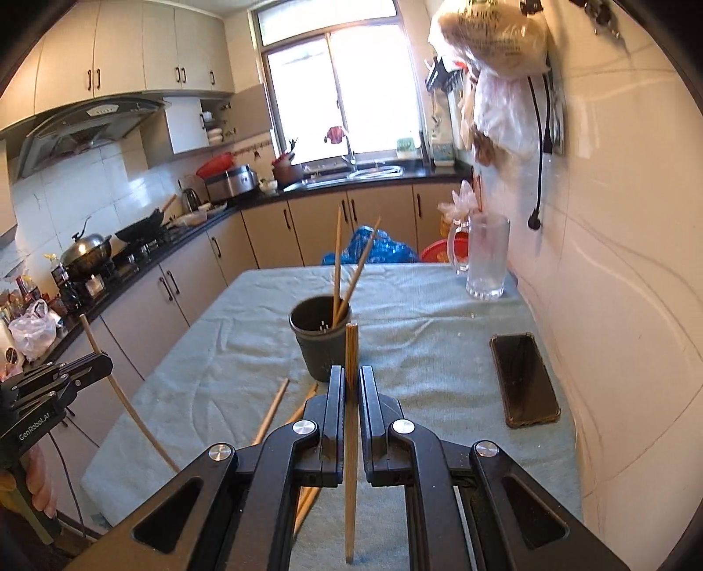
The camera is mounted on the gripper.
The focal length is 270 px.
- Which sits closer to the camera, the point at x=383, y=235 or the point at x=306, y=79, in this frame?
(A) the point at x=306, y=79 (B) the point at x=383, y=235
- B
- How far is the point at x=383, y=235 to the point at x=306, y=79?
(A) 1650 millimetres (B) 3627 millimetres
- A
- For this image, determine the depth of the point at x=189, y=366.
(A) 438 millimetres (B) 844 millimetres
- A
- Next: depth of the point at x=310, y=159 minus depth of the point at x=388, y=481.
(A) 1855 millimetres (B) 3120 millimetres
- A
